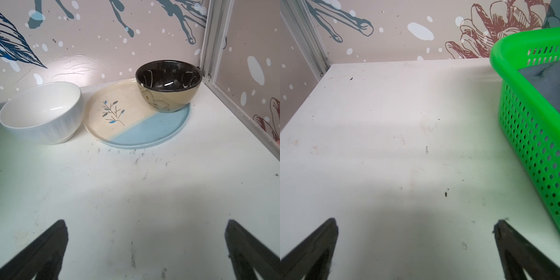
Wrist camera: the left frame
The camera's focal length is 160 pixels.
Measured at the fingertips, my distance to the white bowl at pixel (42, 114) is 295 mm.
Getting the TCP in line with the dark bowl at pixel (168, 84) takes 44 mm to the right and 37 mm up.
